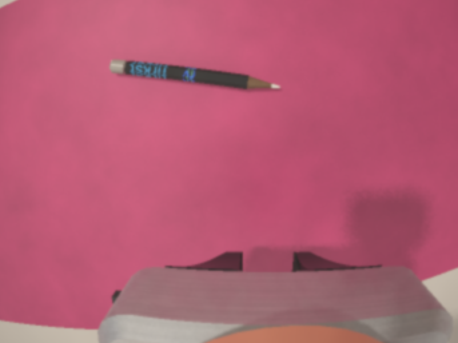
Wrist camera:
wrist-cam end effector alignment to the pencil: 42 mm left, 94 mm up
